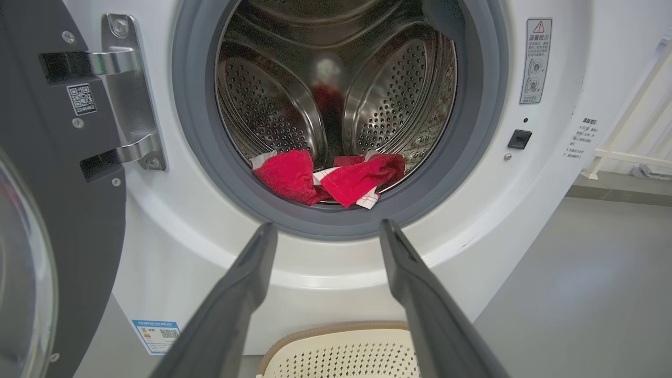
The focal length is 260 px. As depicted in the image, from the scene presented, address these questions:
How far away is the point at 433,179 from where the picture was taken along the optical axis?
31.5 centimetres

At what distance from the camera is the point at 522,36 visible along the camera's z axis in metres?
0.223

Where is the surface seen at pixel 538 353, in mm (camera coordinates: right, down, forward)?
(442, 365, 528)

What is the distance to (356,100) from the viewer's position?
54.5 centimetres

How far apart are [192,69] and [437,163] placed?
281mm

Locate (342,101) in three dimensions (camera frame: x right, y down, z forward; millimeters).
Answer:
(15, -178, 539)

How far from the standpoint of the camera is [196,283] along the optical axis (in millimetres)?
331

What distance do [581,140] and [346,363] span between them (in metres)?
0.468

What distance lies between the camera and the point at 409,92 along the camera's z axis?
55.1cm

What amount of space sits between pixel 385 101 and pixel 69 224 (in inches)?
20.98

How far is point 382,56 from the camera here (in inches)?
19.40

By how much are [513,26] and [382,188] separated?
23.5 centimetres

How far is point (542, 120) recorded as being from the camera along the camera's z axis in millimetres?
268

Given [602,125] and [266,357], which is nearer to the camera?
[602,125]

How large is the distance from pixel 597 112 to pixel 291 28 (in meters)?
0.449

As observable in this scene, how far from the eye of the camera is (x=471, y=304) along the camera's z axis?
1.384 ft

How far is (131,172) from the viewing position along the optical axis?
0.820 feet

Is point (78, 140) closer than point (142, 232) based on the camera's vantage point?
Yes

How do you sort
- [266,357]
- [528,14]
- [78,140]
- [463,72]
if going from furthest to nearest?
[266,357], [463,72], [528,14], [78,140]

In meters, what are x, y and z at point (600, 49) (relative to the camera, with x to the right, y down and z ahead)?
(0.244, -0.125, 0.217)

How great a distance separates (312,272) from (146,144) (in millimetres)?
252

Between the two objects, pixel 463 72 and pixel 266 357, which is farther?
pixel 266 357

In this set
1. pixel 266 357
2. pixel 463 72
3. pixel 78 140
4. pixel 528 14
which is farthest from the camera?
pixel 266 357
